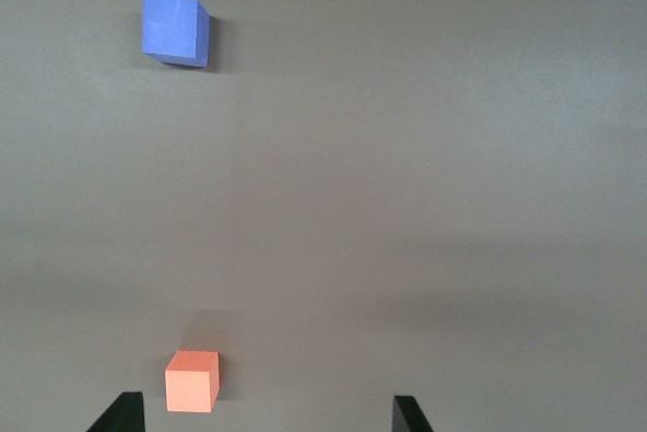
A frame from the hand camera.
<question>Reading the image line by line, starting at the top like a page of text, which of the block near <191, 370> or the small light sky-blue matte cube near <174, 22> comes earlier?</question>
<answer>the small light sky-blue matte cube</answer>
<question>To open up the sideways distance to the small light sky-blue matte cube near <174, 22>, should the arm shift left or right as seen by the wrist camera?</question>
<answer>right</answer>
